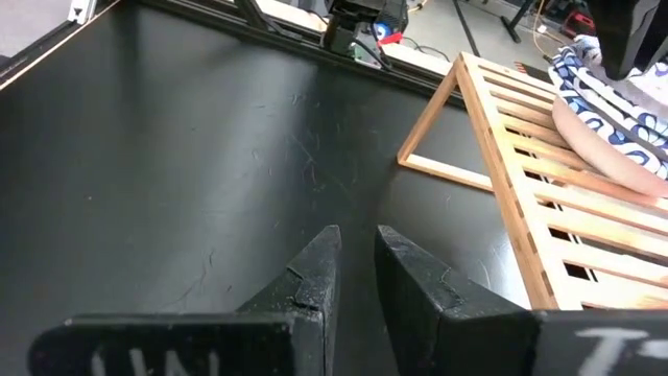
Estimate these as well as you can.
Question: need distance the surface at 601,211 to the surface at 511,290
(Unit: cm)
Answer: 19 centimeters

Question: If I'm looking through this camera, how far away is the surface at 513,73, in cm?
Answer: 38 centimeters

Question: Hey, which is nearer the camera, the surface at 601,211 or the surface at 523,131?
Answer: The surface at 601,211

Question: Which is nearer to us in this shot, the surface at 459,314 or the surface at 212,286?
Answer: The surface at 459,314

Question: closest to cam between the surface at 370,282 and the surface at 511,290?
Answer: The surface at 370,282

Question: Give me the direct distance from the surface at 212,286 to the surface at 459,314. (Unit: cm)
Answer: 28 centimeters

